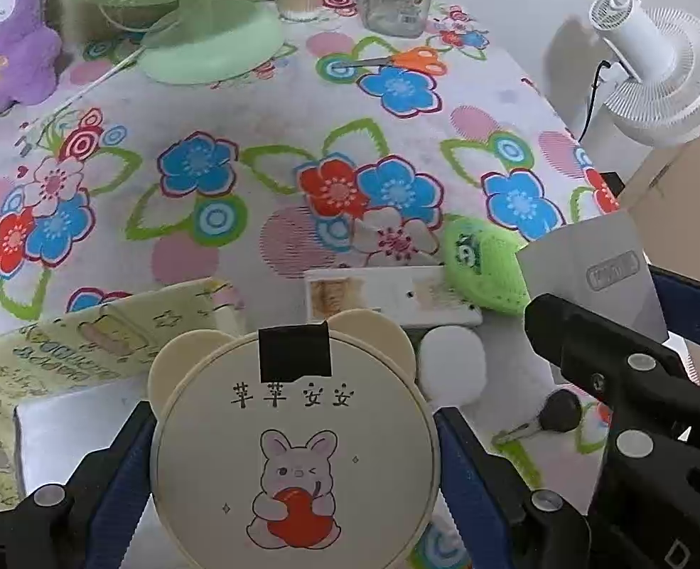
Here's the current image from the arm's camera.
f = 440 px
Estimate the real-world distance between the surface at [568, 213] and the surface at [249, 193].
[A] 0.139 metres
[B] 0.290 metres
[B]
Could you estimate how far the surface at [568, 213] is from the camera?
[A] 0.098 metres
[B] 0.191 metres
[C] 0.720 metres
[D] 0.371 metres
[D]
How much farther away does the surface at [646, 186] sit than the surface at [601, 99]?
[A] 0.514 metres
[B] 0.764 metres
[A]
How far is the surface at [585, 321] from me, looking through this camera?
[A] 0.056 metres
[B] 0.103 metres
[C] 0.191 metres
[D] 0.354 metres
[B]
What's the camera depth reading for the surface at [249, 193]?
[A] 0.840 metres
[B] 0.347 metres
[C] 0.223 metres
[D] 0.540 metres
[B]
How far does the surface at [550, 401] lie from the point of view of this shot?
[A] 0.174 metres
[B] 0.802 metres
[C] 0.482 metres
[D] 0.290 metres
[D]
